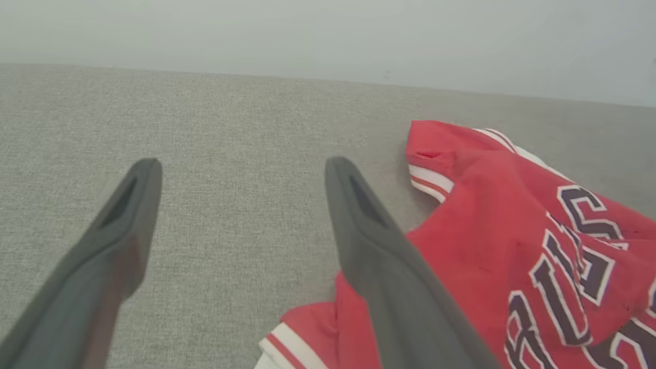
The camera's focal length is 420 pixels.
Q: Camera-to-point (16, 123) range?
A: 30.1 cm.
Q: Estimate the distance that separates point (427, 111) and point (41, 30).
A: 52.7 cm.
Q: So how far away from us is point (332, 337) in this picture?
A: 22.1 cm.
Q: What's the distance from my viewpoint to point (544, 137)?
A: 44.7 cm.
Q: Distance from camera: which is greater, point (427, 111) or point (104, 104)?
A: Point (427, 111).
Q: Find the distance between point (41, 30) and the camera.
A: 50.8 cm.
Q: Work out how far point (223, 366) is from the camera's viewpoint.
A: 20.6 cm.
